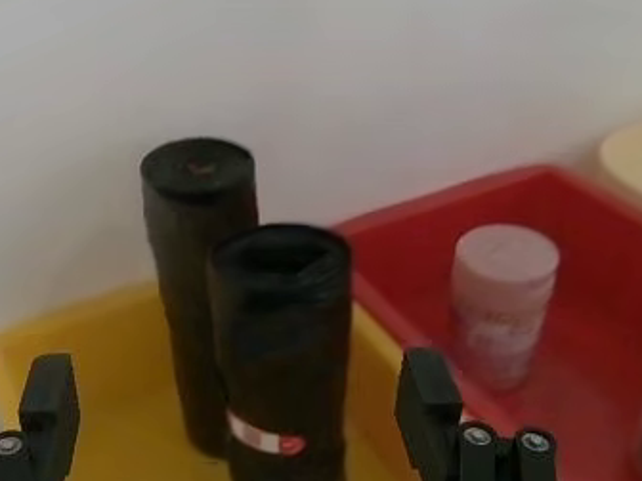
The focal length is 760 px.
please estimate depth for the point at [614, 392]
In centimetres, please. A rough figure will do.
43 centimetres
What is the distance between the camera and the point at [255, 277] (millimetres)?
243 millimetres
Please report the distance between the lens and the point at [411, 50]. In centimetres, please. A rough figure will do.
43 centimetres
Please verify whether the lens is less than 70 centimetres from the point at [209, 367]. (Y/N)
Y
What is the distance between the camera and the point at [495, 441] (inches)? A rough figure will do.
6 inches
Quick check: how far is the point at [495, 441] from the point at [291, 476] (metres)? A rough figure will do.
0.14 metres
